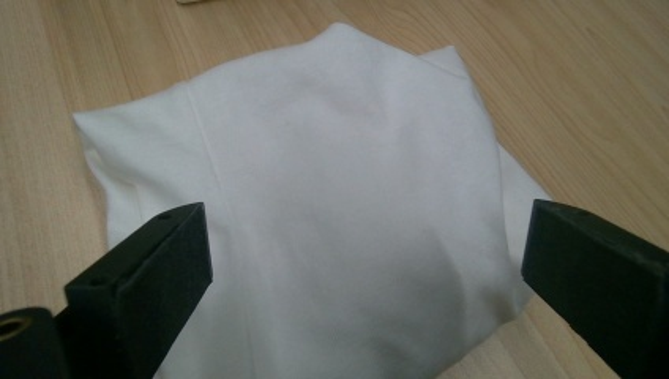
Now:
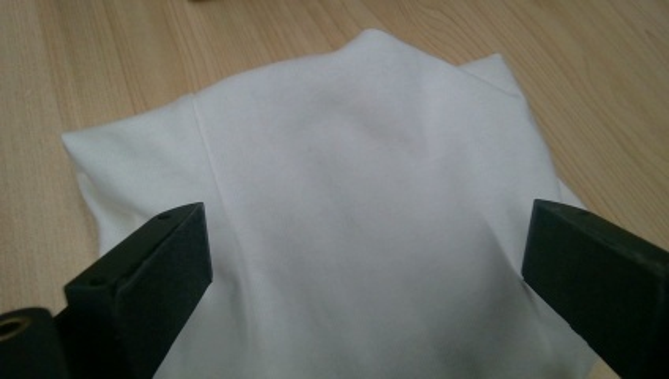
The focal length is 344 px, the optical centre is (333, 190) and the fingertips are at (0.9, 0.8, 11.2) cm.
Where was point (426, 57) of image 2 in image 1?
[387, 47]
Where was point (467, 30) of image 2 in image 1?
[429, 27]
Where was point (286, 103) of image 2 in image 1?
[266, 85]
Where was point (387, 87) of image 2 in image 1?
[352, 70]
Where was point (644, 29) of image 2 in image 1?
[585, 26]
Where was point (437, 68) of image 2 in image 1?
[396, 55]
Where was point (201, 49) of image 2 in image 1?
[190, 46]
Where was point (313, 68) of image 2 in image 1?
[288, 56]
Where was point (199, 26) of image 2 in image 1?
[189, 26]
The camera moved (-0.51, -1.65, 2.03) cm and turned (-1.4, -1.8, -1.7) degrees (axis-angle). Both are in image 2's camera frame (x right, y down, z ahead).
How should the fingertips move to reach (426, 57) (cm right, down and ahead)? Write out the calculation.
Same point in image 1: (387, 47)
Lens distortion: small
Without the rotation = (387, 47) rotated by (1.4, 1.8, 1.7) degrees = (403, 38)
Disparity in x = 403 − 426 = -23 px
Pixels from centre = 403 − 333 = 70 px
Depth = (focal length × move right − pixels from centre × move ahead) / disparity = (344 × (-0.51) − 70 × 2.03) / (-23) = (-175.44 − 142.1) / (-23) = -317.54 / (-23) = 13.8 cm
Right of the camera = (x − centre x) × depth / focal length = (426 − 333) × 13.8 / 344 = 3.7 cm
Down from the camera = (y − centre y) × depth / focal length = (57 − 190) × 13.8 / 344 = -5.3 cm
Offset = (right, down, depth) − fingertips = (3.7, -5.3, 13.8) − (0.9, 0.8, 11.2) = (2.8, -6.1, 2.6) cm
Would closing now pinch that exact spot? no
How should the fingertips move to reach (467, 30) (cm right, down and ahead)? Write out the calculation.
Same point in image 1: (429, 27)
Lens distortion: small
Without the rotation = (429, 27) rotated by (1.4, 1.8, 1.7) degrees = (447, 18)
Disparity in x = 447 − 467 = -20 px
Pixels from centre = 447 − 333 = 114 px
Depth = (focal length × move right − pixels from centre × move ahead) / disparity = (344 × (-0.51) − 114 × 2.03) / (-20) = (-175.44 − 231.42) / (-20) = -406.86 / (-20) = 20.3 cm
Right of the camera = (x − centre x) × depth / focal length = (467 − 333) × 20.3 / 344 = 7.9 cm
Down from the camera = (y − centre y) × depth / focal length = (30 − 190) × 20.3 / 344 = -9.4 cm
Offset = (right, down, depth) − fingertips = (7.9, -9.4, 20.3) − (0.9, 0.8, 11.2) = (7.0, -10.2, 9.1) cm
Would closing now pinch that exact spot? no
